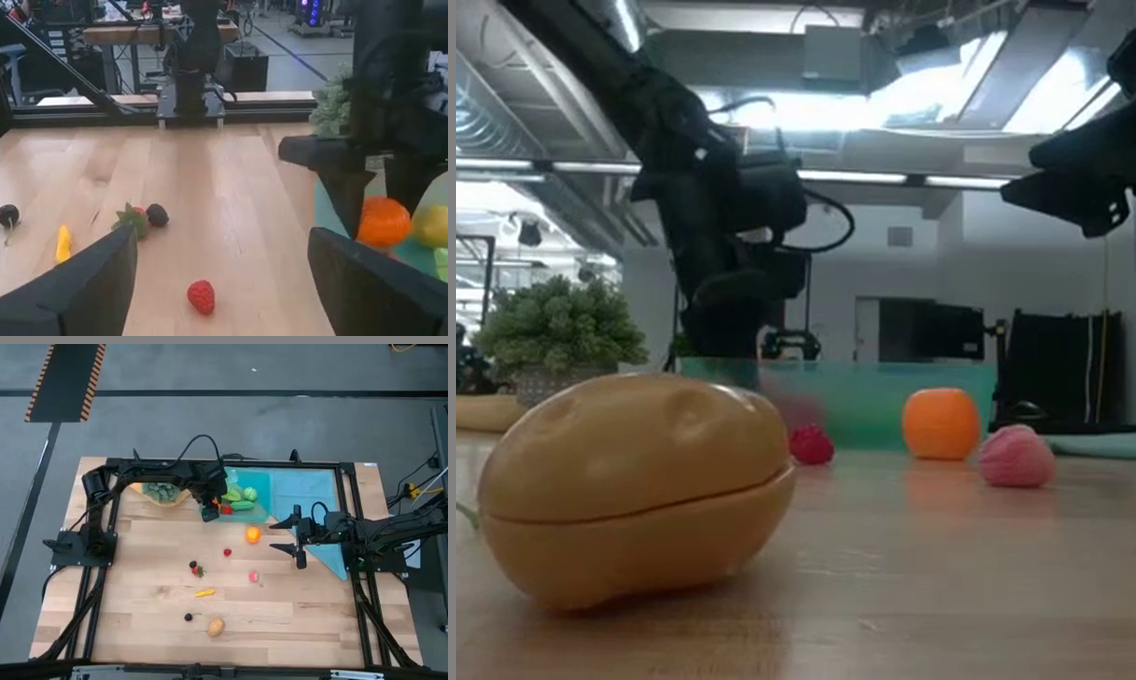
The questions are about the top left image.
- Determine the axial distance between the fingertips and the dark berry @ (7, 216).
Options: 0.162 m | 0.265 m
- 0.265 m
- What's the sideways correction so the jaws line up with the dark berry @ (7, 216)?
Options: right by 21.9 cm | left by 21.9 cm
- left by 21.9 cm
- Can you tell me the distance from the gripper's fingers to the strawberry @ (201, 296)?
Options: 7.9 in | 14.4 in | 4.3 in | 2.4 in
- 7.9 in
